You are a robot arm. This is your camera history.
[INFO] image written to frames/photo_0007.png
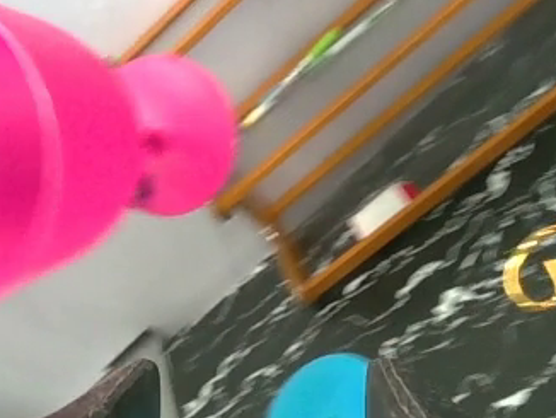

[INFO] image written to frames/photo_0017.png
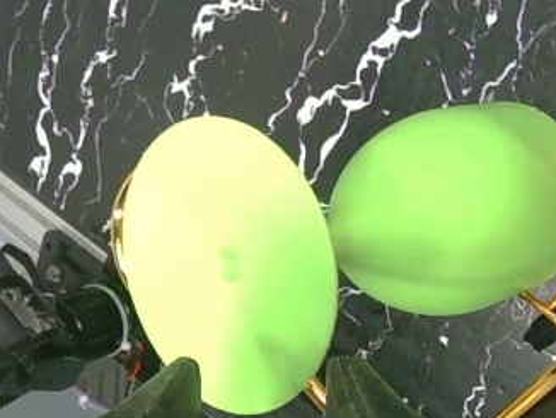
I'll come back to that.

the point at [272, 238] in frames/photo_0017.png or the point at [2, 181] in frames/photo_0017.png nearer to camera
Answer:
Going with the point at [272, 238] in frames/photo_0017.png.
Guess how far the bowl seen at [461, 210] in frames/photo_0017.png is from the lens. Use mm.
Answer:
Roughly 231 millimeters from the viewpoint.
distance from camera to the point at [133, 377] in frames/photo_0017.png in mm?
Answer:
584 millimeters from the camera.
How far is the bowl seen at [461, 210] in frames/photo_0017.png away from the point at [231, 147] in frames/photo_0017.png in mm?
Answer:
I get 101 millimeters.
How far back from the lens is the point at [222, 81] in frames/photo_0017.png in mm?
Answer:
Looks like 501 millimeters.
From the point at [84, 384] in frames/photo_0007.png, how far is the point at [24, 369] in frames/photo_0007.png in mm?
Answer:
Straight line: 91 millimeters.
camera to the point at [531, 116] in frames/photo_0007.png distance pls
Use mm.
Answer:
It's about 698 millimeters away.
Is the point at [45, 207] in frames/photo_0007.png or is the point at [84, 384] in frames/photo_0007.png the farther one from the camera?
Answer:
The point at [84, 384] in frames/photo_0007.png is deeper.
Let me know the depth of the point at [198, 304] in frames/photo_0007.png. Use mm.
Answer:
The point at [198, 304] in frames/photo_0007.png sits about 928 millimeters away.
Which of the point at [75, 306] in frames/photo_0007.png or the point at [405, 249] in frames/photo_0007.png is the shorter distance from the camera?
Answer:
The point at [405, 249] in frames/photo_0007.png is nearer.
